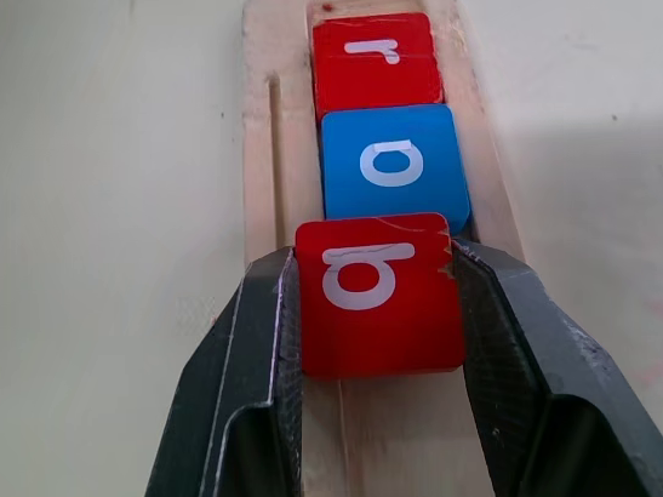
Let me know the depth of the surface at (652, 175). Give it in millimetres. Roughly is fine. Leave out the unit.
122
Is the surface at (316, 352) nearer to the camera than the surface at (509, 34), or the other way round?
surface at (316, 352)
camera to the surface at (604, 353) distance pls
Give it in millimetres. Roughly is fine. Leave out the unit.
63
